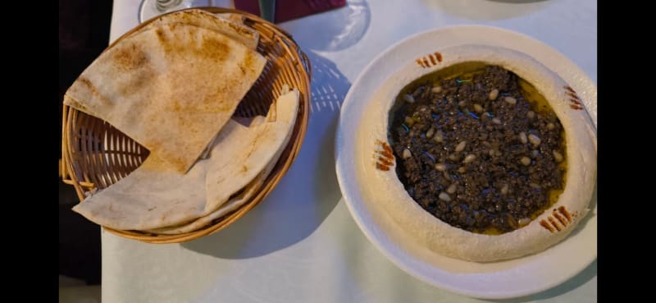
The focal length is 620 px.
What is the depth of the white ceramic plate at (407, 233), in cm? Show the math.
Edges: (465, 25), (465, 295)
Real size: about 22.2 cm
Apparent size = 295 - 25 = 270 px
Depth = focal length * real size / apparent size = 620 * 22.2 / 270 = 51.0 cm
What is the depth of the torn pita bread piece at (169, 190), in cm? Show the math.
Edges: (72, 210), (299, 91)
Real size: about 21.1 cm
Apparent size = sqrt((299 - 72)^2 + (210 - 91)^2) = 256 px
Depth = focal length * real size / apparent size = 620 * 21.1 / 256 = 51.1 cm
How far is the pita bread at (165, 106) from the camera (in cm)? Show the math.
Edges: (239, 40), (144, 163)
Real size: about 13.6 cm
Apparent size = sqrt((239 - 144)^2 + (163 - 40)^2) = 155 px
Depth = focal length * real size / apparent size = 620 * 13.6 / 155 = 54.4 cm
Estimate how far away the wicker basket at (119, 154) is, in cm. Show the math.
Edges: (61, 124), (308, 124)
Real size: about 21.4 cm
Apparent size = 308 - 61 = 247 px
Depth = focal length * real size / apparent size = 620 * 21.4 / 247 = 53.7 cm
